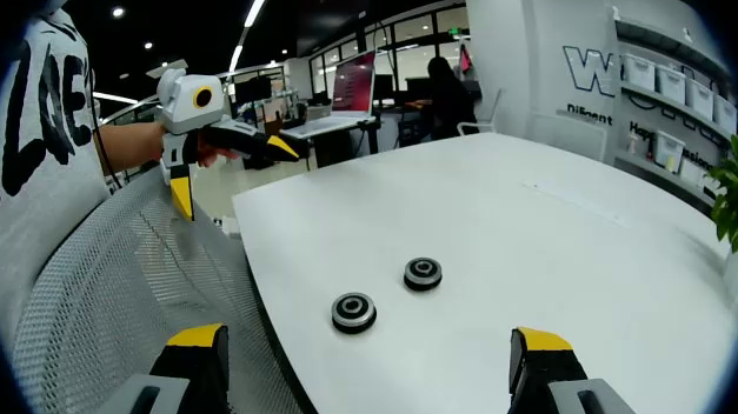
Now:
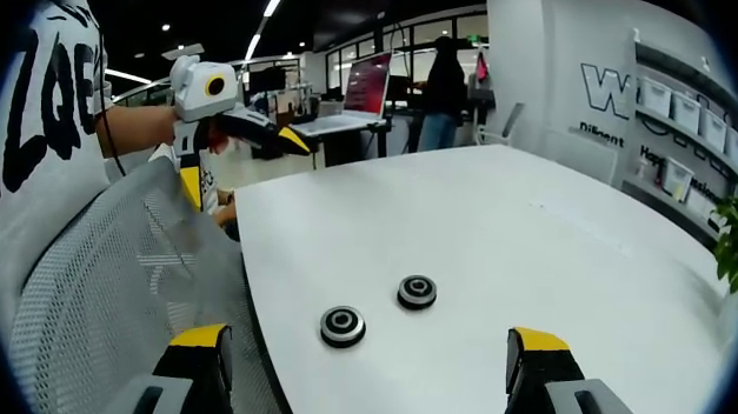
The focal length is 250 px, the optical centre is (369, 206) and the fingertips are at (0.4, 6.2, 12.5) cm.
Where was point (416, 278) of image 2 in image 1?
[420, 260]
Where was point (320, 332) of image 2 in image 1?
[332, 319]
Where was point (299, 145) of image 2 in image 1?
[289, 152]
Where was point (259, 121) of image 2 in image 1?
[247, 131]
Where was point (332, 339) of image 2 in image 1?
[344, 325]
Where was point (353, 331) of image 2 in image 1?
[364, 316]
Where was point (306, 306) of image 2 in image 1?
[315, 296]
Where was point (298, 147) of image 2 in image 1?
[288, 154]
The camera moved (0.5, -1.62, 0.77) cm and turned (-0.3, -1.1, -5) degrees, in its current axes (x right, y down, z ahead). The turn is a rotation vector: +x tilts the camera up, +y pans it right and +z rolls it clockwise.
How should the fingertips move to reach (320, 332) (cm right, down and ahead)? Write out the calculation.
In image 1: (332, 319)
Lens distortion: too large to triangulate
Estimated depth ≈ 22.1 cm
Right of the camera ≈ -4.8 cm
Down from the camera ≈ 12.4 cm
Offset = (right, down, depth) - fingertips = (-4.8, 12.4, 22.1) - (0.4, 6.2, 12.5) = (-5.2, 6.2, 9.6) cm
Between the fingers? no
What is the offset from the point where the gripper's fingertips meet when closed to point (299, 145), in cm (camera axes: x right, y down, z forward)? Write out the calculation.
In image 1: (289, 152)
Lens distortion: too large to triangulate
Estimated depth ≈ 29.3 cm
Right of the camera ≈ -8.6 cm
Down from the camera ≈ -7.5 cm
Offset = (right, down, depth) - fingertips = (-8.6, -7.5, 29.3) - (0.4, 6.2, 12.5) = (-9.0, -13.7, 16.8) cm
Between the fingers? no
